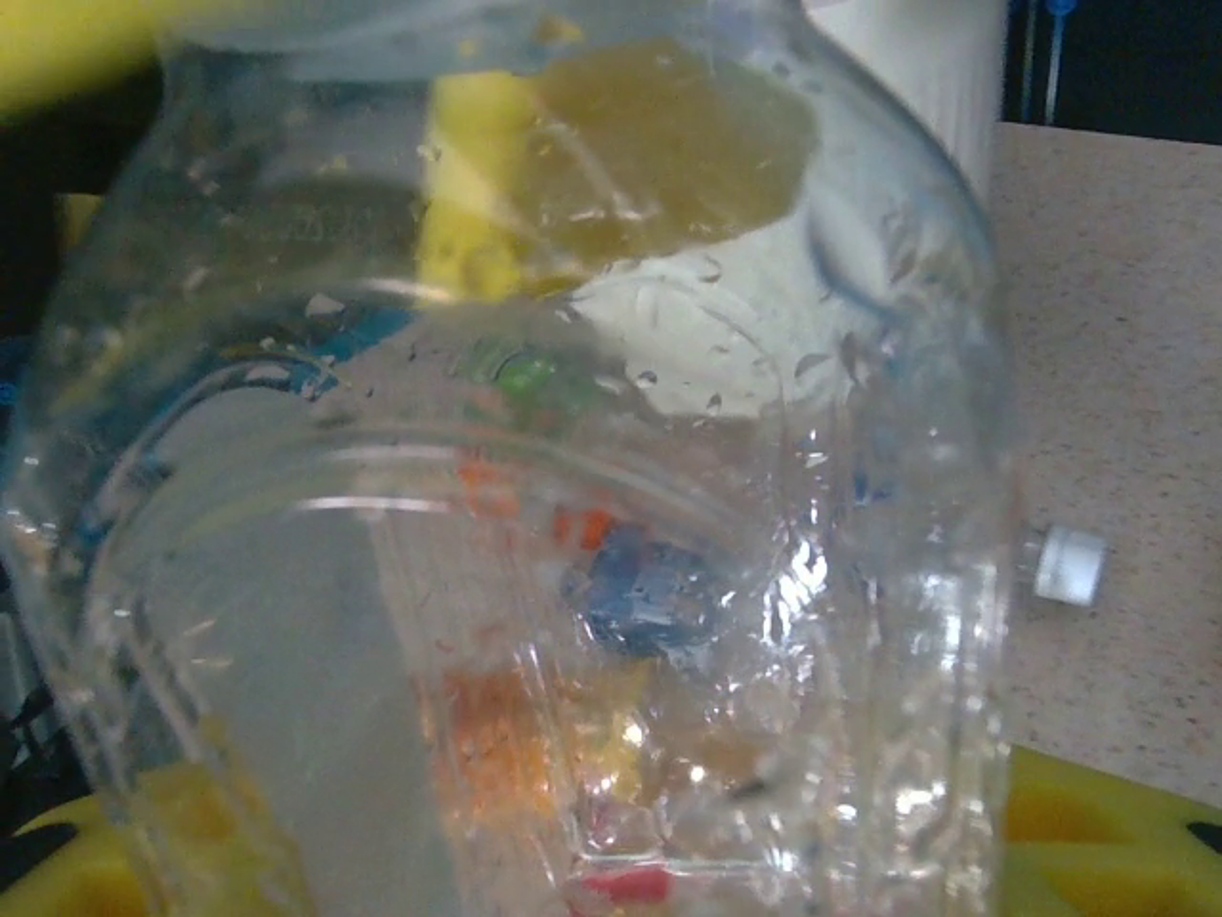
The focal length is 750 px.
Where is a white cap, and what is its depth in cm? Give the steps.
Location: (1072, 558)
Edge pixels: (1062, 601), (1079, 532)
Size in the image = √((1079 - 1062)² + (601 - 532)²) = 71 px
True size ≈ 2.9 cm
Distance from the camera = focal length × true size / size in the image = 750 × 2.9 / 71 = 30.6 cm
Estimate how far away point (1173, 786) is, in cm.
28.0
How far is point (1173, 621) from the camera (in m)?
0.314
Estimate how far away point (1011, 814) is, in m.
0.064
